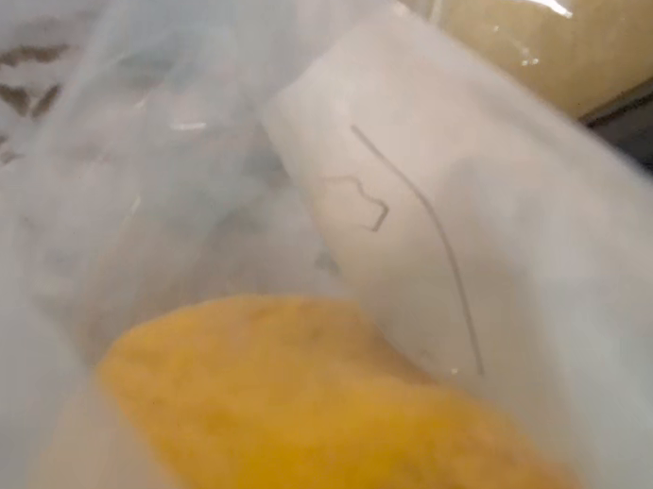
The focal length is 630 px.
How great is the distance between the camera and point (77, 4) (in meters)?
0.116

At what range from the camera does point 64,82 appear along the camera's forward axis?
0.373 feet

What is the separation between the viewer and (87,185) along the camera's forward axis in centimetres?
11.5

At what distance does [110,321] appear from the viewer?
115 mm

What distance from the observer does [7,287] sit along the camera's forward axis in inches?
4.15

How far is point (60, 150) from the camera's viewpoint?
0.112 m
